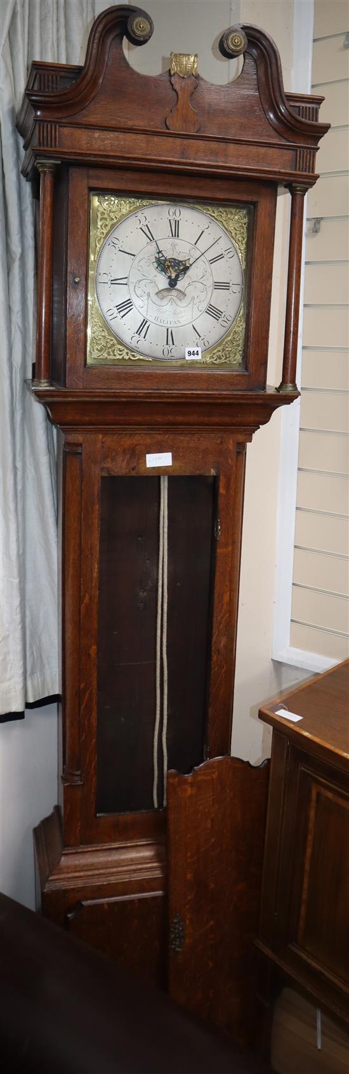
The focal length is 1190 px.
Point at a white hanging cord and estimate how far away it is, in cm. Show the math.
Location: (164, 625)
Opposite edges: (164, 477), (164, 802)
Span in pixels = 802 - 477 = 325 px
Physical span ~ 71.2 cm
Depth = focal length * physical span / span in pixels = 1190 * 71.2 / 325 = 260.7 cm
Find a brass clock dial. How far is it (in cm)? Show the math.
Location: (167, 282)
Opposite edges: (92, 361), (234, 209)
Span in pixels = sqrt((234 - 92)**2 + (361 - 209)**2) = 208 px
Physical span ~ 40.6 cm
Depth = focal length * physical span / span in pixels = 1190 * 40.6 / 208 = 232.3 cm
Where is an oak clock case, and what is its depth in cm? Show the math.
Location: (153, 434)
Opposite edges: (122, 960), (145, 13)
Span in pixels = sqrt((145 - 122)**2 + (960 - 13)**2) = 947 px
Physical span ~ 189.4 cm
Depth = focal length * physical span / span in pixels = 1190 * 189.4 / 947 = 238.0 cm
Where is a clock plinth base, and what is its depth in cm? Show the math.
Location: (105, 895)
Opposite edges: (37, 827), (164, 986)
Span in pixels = sqrt((164 - 37)**2 + (986 - 827)**2) = 203 px
Physical span ~ 44.6 cm
Depth = focal length * physical span / span in pixels = 1190 * 44.6 / 203 = 261.4 cm
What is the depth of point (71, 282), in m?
2.25
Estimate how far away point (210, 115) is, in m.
2.26
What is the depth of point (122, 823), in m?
2.62
